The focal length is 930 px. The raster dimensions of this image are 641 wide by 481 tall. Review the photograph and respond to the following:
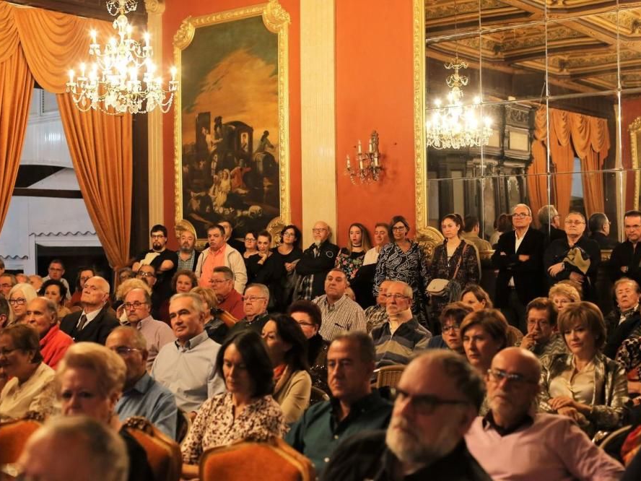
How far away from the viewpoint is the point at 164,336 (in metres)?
6.60

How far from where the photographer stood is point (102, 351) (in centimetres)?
321

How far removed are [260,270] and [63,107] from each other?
3.53 meters

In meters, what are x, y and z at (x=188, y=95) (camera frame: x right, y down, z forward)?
(-1.74, -1.90, 12.30)

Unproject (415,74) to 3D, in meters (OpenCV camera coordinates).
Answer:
(1.05, -1.84, 10.36)

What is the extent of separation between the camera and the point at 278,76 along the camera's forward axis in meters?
11.5

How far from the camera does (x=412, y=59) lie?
10404 mm

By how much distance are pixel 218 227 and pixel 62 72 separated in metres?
2.96

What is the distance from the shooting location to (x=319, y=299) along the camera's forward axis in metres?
8.31

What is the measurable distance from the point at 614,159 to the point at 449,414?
706 centimetres

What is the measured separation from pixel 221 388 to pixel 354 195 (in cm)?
599

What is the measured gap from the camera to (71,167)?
14877 millimetres

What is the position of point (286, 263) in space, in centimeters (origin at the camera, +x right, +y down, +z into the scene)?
(-37, 26, 1039)

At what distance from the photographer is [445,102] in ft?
33.6

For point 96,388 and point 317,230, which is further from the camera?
point 317,230

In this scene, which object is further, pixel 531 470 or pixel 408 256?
pixel 408 256

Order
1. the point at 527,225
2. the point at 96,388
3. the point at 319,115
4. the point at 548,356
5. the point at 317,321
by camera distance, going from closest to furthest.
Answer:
the point at 96,388, the point at 548,356, the point at 317,321, the point at 527,225, the point at 319,115

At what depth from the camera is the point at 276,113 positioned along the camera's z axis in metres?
11.5

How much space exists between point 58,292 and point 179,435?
5276 mm

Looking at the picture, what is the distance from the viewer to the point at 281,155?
37.3 ft

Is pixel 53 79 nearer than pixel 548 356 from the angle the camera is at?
No

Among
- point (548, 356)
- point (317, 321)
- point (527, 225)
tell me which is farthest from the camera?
point (527, 225)

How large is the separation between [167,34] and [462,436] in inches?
425
